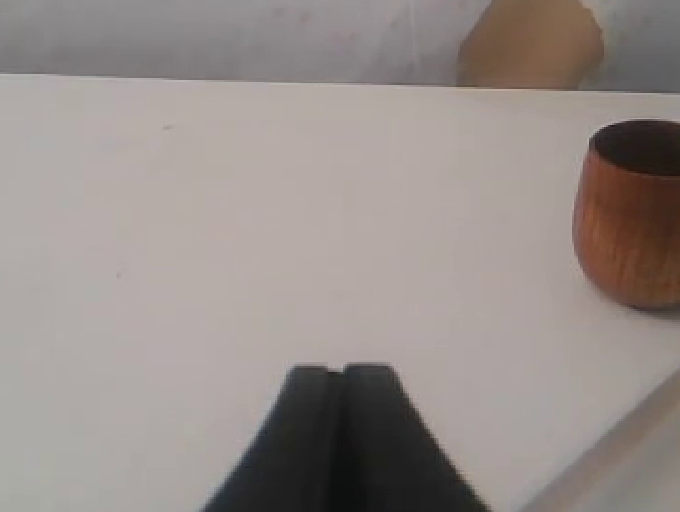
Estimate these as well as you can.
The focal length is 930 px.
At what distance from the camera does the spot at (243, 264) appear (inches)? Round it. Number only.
20
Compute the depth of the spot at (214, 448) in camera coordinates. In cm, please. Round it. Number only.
39
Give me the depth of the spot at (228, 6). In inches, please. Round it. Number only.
28
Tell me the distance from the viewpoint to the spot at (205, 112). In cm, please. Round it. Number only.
68
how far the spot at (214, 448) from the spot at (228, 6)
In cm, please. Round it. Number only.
44
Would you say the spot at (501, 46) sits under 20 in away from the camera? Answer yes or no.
No.
